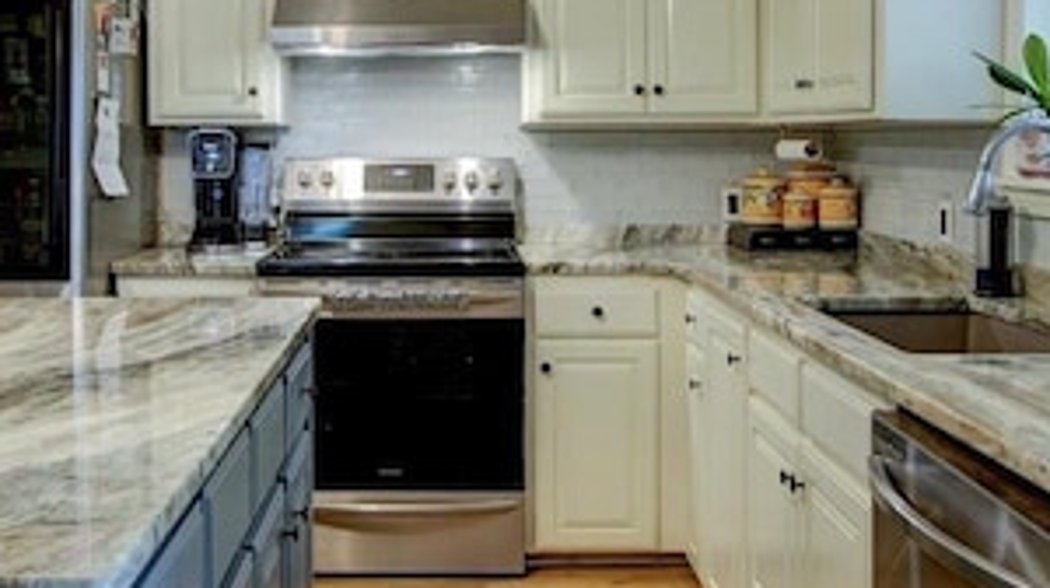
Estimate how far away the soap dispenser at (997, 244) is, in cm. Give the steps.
Edge pixels: (994, 201), (994, 299)
Real span ~ 21.6 cm
Span in pixels = 299 - 201 = 98 px
Focal length ~ 1170 px
Distance from the camera = focal length * real span / span in pixels = 1170 * 21.6 / 98 = 257.9 cm
